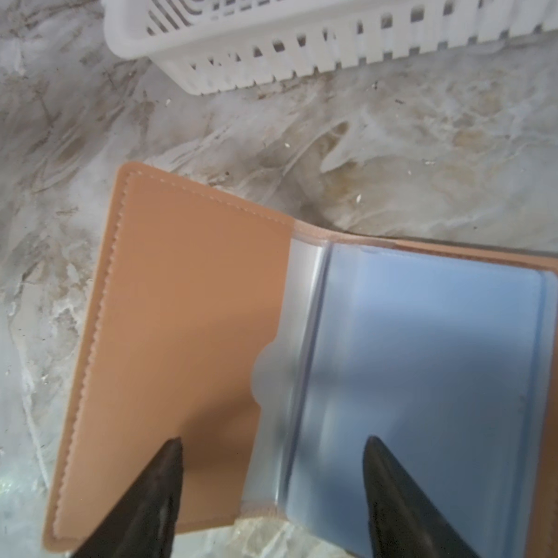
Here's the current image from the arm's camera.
[INFO] fingertip centering move for the tan card holder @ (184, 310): left: 2.7 cm / up: 3.8 cm
[INFO] fingertip centering move for the white slotted basket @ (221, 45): left: 2.0 cm / up: 10.8 cm
[INFO] the tan card holder approach depth from the gripper tips: 1.7 cm
